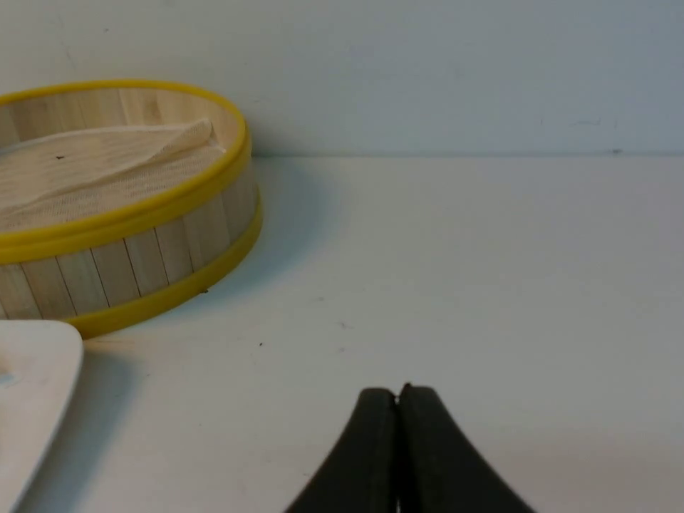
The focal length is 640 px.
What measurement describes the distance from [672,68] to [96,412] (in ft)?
1.584

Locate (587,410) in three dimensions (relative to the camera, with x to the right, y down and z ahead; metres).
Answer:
(0.122, 0.077, 0.316)

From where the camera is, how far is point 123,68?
0.565m

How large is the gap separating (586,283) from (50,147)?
1.444 ft

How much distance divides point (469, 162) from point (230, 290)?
0.253 m

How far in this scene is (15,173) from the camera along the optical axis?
51.9cm

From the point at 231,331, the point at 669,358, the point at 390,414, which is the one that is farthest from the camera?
the point at 231,331

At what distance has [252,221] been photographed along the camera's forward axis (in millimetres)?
466

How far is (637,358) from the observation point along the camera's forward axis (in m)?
0.344

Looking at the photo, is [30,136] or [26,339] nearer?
[26,339]

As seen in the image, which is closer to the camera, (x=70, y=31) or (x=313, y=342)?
(x=313, y=342)

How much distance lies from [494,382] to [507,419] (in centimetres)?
2.6

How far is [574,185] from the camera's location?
0.514 meters

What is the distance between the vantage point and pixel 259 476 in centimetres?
29.7

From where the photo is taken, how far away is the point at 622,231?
452 millimetres

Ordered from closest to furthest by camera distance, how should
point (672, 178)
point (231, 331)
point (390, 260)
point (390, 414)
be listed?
point (390, 414) < point (231, 331) < point (390, 260) < point (672, 178)

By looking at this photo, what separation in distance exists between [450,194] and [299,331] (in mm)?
196

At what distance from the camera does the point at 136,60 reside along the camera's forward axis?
1.838 ft

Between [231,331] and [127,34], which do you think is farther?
[127,34]

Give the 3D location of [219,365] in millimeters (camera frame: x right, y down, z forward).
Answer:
(-68, 61, 361)

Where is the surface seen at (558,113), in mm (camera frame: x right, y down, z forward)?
(183, -121, 541)

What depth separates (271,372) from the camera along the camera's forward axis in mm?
354

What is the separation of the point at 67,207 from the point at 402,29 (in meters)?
0.285
